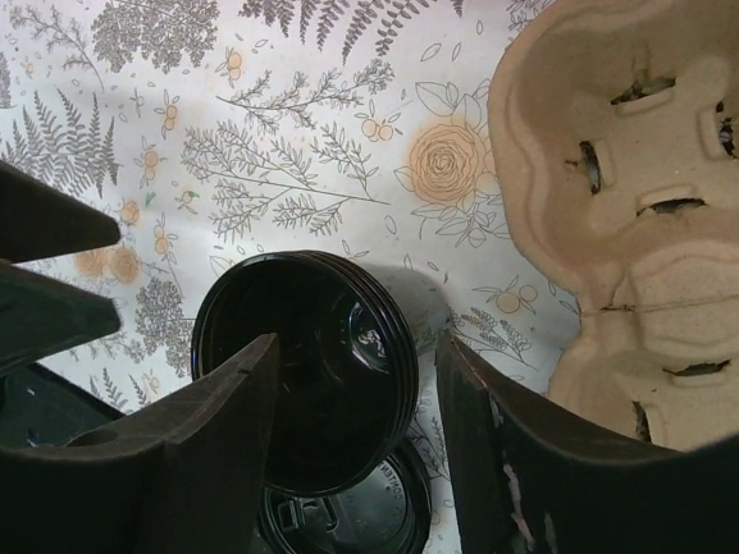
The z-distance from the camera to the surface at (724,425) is one hundred ninety-one millimetres.
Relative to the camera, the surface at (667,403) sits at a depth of one hundred ninety-eight millimetres.
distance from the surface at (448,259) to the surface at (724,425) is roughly one hundred thirty-five millimetres
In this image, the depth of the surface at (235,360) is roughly one hundred eighteen millimetres.
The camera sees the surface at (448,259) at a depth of two hundred sixty-three millimetres.
